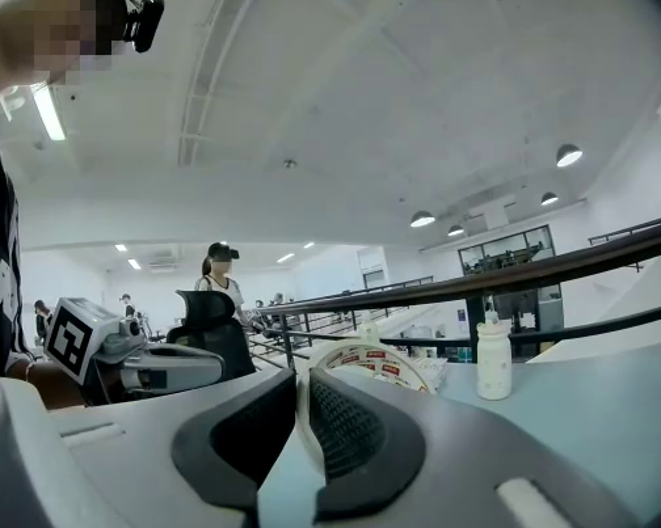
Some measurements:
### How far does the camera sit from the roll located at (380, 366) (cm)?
14.0 cm

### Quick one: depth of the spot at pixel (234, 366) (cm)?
79.3 cm

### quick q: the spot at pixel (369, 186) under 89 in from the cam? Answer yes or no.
no

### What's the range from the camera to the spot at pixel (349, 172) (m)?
4.050 m

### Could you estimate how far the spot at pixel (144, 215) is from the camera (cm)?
214.6 cm

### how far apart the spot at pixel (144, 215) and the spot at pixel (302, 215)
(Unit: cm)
275.0 cm

